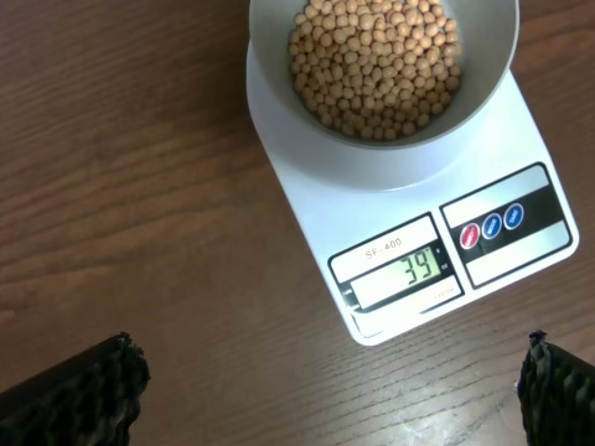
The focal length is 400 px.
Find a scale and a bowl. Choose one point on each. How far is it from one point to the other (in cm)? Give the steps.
Scale: pixel (422, 245), depth ≈ 24.0 cm
Bowl: pixel (487, 17), depth ≈ 20.0 cm
Difference across the image ≈ 11.9 cm
Depth difference = 24.0 − 20.0 = 4.0 cm
Total distance = √(difference across the image² + depth difference²) = √(11.9² + 4.0²) = 12.6 cm
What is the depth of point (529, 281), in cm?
25.8
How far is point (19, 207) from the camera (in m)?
0.26
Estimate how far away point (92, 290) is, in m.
0.26
